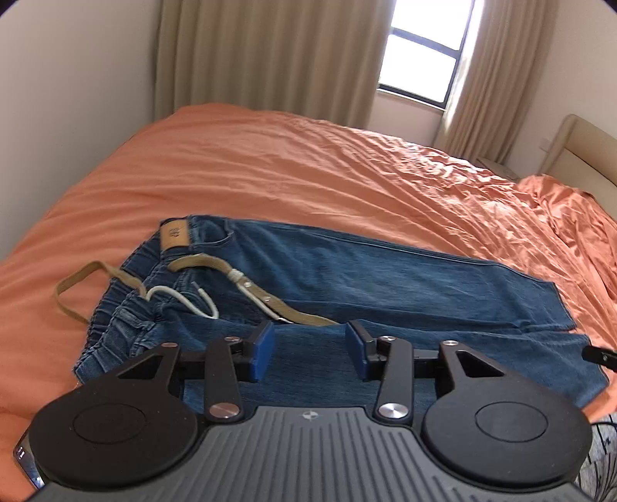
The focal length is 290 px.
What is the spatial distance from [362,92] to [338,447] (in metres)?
1.918

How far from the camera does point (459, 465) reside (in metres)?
0.040

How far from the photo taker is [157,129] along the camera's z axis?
81.8 centimetres

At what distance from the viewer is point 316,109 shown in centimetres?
169.4

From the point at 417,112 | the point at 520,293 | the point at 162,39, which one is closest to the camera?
the point at 520,293

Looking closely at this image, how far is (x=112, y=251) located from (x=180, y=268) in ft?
0.460

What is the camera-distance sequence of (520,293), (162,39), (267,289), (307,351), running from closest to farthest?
(307,351) < (267,289) < (520,293) < (162,39)

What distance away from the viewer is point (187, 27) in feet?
4.170

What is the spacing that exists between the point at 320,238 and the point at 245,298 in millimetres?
210

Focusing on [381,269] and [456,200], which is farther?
[456,200]

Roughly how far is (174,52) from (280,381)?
2047mm

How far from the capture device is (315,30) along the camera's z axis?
1350 millimetres

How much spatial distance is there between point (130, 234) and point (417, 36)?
214.8 centimetres

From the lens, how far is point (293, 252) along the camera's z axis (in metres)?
0.501

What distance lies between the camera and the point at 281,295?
42.0 centimetres

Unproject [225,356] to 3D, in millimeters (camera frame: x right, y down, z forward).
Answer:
(-29, 32, 87)

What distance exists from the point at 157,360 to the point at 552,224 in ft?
4.556

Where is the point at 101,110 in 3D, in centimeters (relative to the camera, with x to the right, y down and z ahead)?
(-109.9, -76.0, 103.4)

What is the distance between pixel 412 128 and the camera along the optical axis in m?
1.894

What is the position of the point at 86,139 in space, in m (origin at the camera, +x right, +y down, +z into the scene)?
(-1.101, -0.566, 0.970)

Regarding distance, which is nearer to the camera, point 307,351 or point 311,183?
point 307,351

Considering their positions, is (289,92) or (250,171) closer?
(250,171)

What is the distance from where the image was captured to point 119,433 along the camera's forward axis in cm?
4.4
